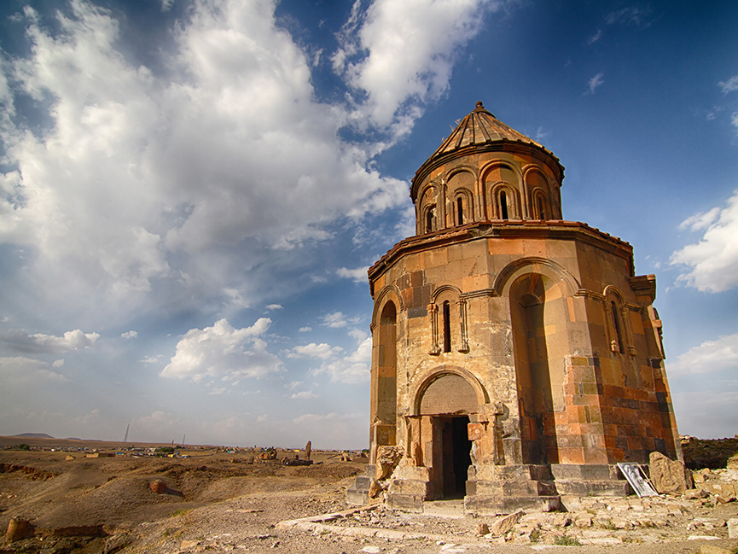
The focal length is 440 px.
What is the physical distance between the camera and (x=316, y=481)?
1928cm

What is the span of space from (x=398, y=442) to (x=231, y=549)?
441 cm

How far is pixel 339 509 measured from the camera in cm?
897

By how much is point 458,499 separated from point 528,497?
6.06 ft

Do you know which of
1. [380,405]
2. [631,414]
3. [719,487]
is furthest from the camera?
[380,405]

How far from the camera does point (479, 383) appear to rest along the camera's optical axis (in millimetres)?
8934

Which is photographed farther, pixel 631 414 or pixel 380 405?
pixel 380 405

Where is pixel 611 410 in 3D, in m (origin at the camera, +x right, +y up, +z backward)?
(4.88, -2.67, -8.67)

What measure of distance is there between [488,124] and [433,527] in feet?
37.9

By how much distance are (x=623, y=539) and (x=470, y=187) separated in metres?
9.49

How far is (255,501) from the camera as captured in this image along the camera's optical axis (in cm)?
1074

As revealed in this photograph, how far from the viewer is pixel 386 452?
967 cm

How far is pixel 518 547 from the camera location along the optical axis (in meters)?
5.13

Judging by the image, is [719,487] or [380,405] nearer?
[719,487]

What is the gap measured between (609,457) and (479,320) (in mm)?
3534

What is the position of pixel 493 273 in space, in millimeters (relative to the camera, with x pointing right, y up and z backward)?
(2761, 75, -9634)

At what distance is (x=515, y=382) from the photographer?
8.78 m

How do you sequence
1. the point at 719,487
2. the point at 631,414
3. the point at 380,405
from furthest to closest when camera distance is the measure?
the point at 380,405 > the point at 631,414 > the point at 719,487

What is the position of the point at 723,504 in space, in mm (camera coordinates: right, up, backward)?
(5387, -3447, -6480)

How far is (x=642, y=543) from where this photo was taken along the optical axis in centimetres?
485

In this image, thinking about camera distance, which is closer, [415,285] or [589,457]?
[589,457]

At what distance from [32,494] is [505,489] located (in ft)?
69.3

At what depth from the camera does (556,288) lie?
9622 millimetres
